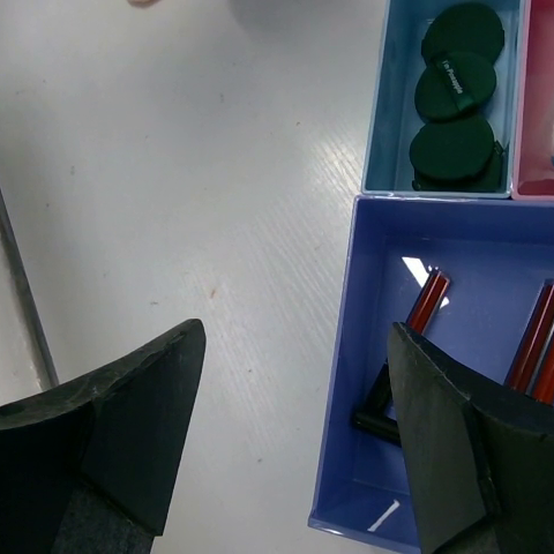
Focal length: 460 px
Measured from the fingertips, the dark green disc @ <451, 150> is 18.8 cm away.
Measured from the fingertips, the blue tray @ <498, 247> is 17.7 cm away.
